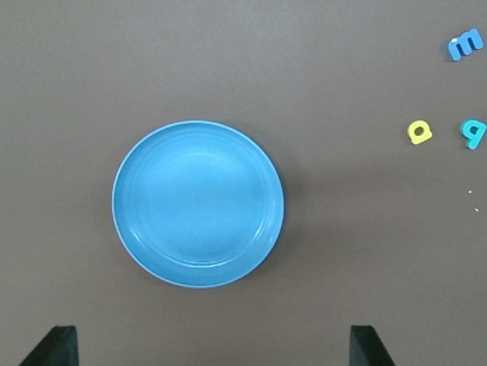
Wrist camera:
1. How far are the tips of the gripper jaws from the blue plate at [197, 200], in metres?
About 0.38 metres.
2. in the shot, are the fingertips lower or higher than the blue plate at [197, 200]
Lower.
